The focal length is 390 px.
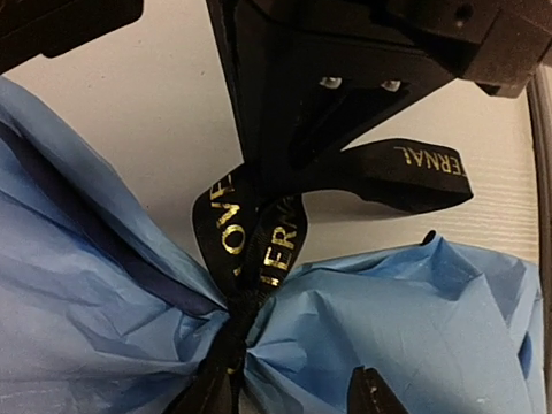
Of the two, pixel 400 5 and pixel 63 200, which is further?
pixel 63 200

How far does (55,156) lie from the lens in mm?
169

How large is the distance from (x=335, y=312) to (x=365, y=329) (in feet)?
0.04

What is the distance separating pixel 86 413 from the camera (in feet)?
0.45

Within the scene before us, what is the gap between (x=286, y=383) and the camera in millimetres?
116

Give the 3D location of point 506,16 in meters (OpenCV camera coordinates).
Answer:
(0.036, -0.030, 0.049)

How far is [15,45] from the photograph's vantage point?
0.05m

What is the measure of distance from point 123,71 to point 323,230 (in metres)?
0.20

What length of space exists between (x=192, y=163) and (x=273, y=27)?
17.2 centimetres

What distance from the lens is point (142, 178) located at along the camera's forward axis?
23.5 cm

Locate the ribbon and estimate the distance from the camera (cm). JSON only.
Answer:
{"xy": [263, 250], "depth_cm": 13.3}

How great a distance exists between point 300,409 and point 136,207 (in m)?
0.11

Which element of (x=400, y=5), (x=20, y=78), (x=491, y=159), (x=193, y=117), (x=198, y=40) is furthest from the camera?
(x=20, y=78)

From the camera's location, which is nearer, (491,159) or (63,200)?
(63,200)

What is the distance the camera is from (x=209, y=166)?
0.23 metres

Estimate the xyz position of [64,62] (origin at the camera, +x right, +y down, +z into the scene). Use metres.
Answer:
(-0.191, -0.126, 0.300)

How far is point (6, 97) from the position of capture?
0.18m

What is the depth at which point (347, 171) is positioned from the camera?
0.14 metres
